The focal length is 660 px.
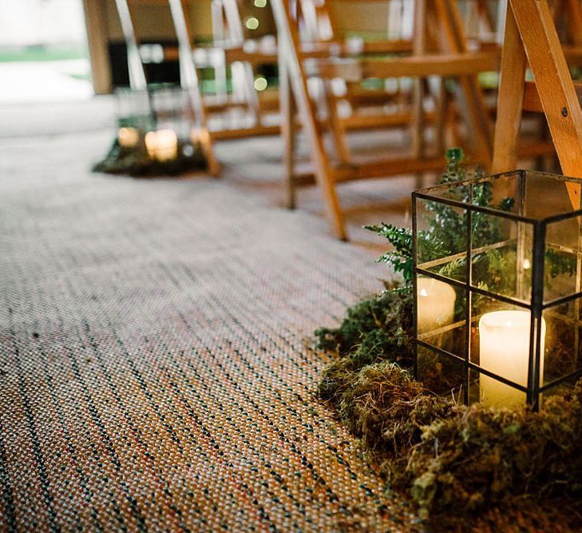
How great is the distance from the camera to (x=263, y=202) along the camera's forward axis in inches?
99.9

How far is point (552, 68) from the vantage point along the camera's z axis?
3.46 ft

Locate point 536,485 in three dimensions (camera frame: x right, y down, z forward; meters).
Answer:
(0.32, 0.28, 0.85)

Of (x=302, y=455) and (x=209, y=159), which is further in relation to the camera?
(x=209, y=159)

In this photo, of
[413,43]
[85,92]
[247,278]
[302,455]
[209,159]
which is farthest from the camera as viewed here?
[85,92]

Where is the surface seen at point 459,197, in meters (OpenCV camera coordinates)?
(0.33, -0.13, 1.28)

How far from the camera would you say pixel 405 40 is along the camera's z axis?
277cm

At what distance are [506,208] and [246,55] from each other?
188 cm

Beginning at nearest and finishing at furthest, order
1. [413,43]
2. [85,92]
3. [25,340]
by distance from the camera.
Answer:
[25,340], [413,43], [85,92]

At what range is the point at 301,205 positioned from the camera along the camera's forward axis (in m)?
2.49

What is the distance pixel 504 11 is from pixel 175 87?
2.22m

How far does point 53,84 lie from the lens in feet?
25.7

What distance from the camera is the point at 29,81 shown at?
26.0ft

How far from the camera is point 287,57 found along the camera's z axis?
212 centimetres

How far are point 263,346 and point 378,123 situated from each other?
89.0 inches

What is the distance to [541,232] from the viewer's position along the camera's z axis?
795 mm

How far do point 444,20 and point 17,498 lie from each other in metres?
2.15

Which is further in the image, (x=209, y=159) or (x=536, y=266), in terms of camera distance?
(x=209, y=159)

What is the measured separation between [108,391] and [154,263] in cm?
74

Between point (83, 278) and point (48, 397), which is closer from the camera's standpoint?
point (48, 397)

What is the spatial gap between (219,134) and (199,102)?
0.17m

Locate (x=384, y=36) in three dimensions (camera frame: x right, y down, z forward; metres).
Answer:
(0.90, -2.20, 6.30)

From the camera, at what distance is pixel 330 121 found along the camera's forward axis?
287cm
